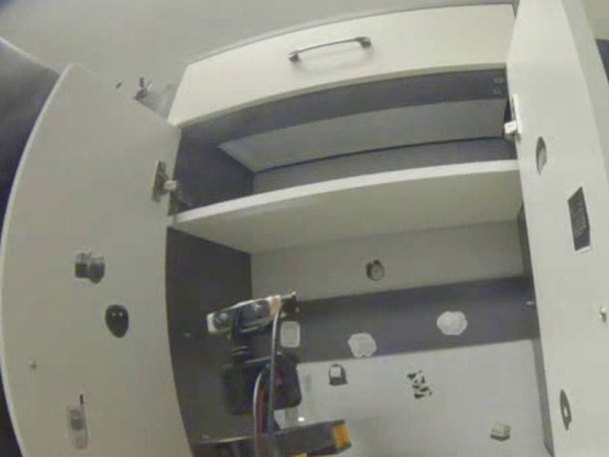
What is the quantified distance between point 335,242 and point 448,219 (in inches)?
9.07

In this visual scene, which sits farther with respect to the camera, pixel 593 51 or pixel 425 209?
pixel 425 209

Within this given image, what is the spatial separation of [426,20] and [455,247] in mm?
446

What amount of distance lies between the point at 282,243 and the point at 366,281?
0.176 metres

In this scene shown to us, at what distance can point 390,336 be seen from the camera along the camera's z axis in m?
0.738

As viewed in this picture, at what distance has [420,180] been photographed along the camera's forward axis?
507 mm

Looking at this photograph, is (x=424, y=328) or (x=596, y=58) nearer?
(x=596, y=58)

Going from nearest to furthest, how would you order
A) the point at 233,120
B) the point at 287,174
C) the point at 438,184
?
the point at 438,184 < the point at 233,120 < the point at 287,174

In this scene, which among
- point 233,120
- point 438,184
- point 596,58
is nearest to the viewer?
point 596,58

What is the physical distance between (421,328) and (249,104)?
0.515 metres

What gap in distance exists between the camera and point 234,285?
0.797 metres

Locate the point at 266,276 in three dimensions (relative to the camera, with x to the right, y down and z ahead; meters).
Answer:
(-0.076, 0.100, 0.856)

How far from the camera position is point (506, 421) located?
0.619 m

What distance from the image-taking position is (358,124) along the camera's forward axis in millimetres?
704

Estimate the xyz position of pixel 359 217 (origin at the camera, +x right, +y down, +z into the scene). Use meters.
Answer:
(0.084, -0.019, 0.662)

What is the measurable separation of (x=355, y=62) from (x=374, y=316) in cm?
48.4

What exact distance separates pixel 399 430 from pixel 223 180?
60.2 centimetres

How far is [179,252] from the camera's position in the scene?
2.112 feet

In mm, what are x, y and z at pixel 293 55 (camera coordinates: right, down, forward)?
(-47, -292, 623)

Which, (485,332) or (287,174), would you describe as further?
(287,174)

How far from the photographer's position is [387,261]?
2.537 feet

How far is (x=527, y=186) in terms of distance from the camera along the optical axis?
408 millimetres

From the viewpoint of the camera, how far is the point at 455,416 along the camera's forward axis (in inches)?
25.88
